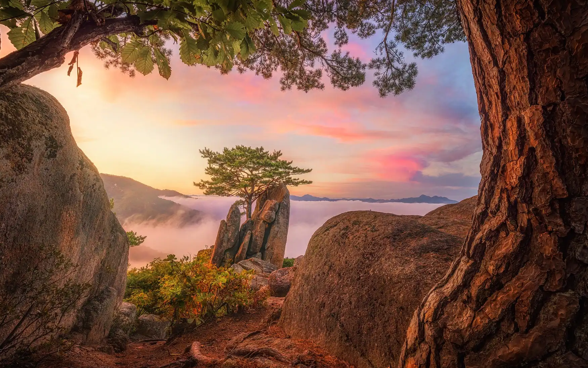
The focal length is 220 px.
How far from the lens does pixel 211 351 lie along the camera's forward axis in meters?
4.01

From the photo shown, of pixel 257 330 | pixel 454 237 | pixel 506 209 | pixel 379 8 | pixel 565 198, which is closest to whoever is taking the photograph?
pixel 565 198

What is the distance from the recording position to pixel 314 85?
6.37 m

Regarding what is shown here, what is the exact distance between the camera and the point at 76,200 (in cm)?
398

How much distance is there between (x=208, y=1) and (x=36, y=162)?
3606mm

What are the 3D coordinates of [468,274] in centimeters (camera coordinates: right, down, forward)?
(109, 56, 145)

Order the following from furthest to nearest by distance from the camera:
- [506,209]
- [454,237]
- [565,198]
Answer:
1. [454,237]
2. [506,209]
3. [565,198]

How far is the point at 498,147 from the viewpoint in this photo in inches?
56.7

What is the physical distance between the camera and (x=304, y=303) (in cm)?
385

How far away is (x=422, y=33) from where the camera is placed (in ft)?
19.3

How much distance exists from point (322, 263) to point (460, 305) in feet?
8.83

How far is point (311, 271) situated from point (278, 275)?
5280 mm

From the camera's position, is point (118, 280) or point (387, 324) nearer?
point (387, 324)

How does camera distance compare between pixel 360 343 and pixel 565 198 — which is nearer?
pixel 565 198

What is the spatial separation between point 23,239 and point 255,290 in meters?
7.06

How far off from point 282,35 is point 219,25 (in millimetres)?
5081

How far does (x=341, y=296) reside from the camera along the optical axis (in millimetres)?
3323

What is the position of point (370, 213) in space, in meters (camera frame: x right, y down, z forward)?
(1.47, 0.57, 4.40)

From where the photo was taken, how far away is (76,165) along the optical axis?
403cm

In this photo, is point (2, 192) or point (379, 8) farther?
point (379, 8)

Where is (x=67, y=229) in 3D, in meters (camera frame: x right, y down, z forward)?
(-3.86, 0.76, 3.76)

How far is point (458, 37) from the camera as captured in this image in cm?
613

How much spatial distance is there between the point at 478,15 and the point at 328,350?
3786 mm
